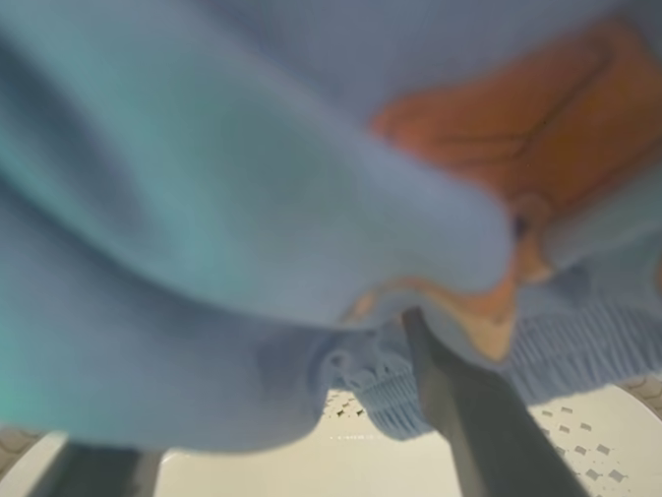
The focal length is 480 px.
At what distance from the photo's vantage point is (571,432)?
0.760ft

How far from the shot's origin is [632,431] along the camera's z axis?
215 millimetres

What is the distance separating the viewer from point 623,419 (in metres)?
0.21

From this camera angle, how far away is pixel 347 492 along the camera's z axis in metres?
0.29

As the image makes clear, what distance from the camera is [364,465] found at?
0.30 m
